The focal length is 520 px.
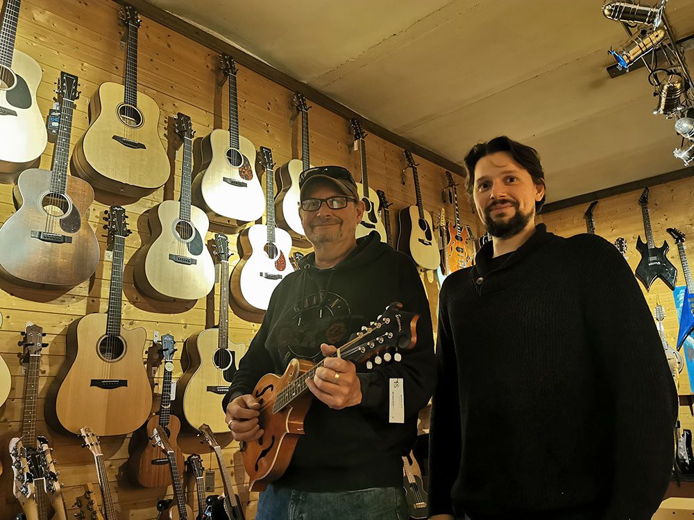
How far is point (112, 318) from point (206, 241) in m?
0.77

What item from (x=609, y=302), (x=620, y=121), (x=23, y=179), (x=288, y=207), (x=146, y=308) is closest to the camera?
(x=609, y=302)

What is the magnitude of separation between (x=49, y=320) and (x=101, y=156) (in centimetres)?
81

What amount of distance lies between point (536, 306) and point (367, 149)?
11.5ft

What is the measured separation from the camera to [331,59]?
12.4ft

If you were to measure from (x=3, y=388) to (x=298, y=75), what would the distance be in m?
2.88

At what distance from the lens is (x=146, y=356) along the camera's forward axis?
261cm

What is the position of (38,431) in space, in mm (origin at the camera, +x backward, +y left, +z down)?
(-2182, 1295, 721)

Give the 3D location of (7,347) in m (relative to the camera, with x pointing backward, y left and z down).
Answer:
(-2.19, 1.43, 0.37)

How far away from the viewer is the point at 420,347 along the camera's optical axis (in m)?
1.39

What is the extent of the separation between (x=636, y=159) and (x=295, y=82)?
391cm

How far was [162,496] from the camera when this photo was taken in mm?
2514

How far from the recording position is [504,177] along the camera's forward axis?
60.8 inches

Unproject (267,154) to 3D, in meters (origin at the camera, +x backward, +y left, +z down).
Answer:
(-3.49, 0.53, -0.71)

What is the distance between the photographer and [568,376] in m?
1.26

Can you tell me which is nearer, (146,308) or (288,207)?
(146,308)

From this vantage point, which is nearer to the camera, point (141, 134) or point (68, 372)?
point (68, 372)

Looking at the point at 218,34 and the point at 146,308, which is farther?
the point at 218,34

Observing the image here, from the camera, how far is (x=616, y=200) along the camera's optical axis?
6324 millimetres

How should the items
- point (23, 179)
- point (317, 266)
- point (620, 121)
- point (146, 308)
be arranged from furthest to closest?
point (620, 121), point (146, 308), point (23, 179), point (317, 266)

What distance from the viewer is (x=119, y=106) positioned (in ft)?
8.87

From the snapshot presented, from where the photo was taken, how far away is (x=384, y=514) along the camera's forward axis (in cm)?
132

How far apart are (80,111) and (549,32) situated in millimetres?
3029
